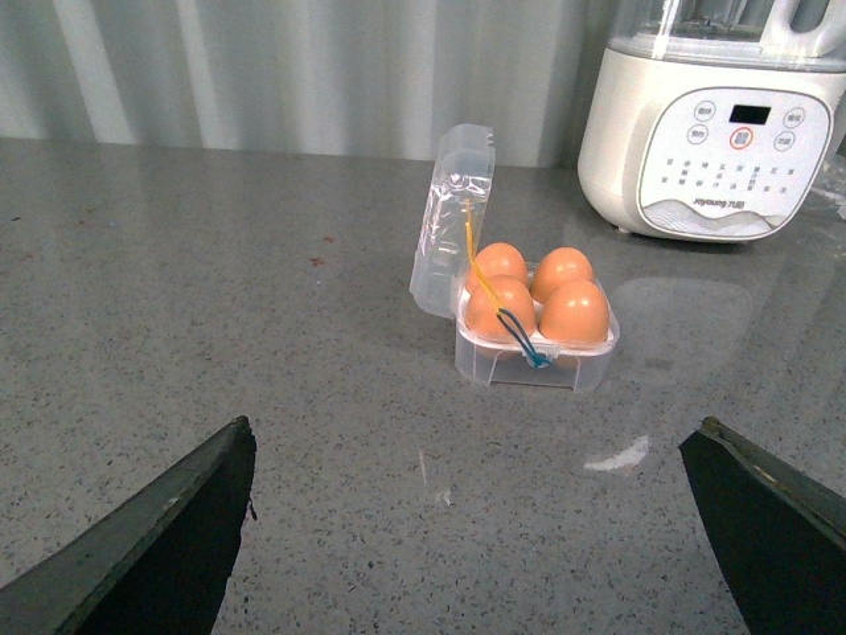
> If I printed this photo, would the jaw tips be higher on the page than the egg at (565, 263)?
No.
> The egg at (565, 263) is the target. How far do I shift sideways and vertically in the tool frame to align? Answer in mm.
85mm to the right / 69mm down.
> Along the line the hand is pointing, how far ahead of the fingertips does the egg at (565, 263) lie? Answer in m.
0.242m.
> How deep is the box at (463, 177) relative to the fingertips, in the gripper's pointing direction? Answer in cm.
22.1cm.
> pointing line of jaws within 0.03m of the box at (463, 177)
Yes.
